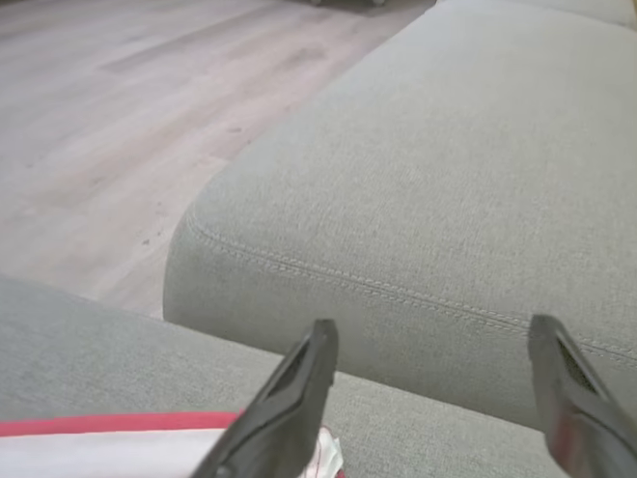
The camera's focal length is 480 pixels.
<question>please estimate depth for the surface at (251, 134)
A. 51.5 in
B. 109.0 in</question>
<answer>A</answer>
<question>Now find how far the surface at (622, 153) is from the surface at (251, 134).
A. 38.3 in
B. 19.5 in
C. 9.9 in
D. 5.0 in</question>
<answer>A</answer>
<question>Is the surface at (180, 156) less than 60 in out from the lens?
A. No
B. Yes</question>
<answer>B</answer>
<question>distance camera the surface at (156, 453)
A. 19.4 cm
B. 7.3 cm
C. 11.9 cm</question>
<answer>A</answer>
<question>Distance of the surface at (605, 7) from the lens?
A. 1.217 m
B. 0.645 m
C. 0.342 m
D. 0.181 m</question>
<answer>A</answer>
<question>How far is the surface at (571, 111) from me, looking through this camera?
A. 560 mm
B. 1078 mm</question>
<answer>A</answer>
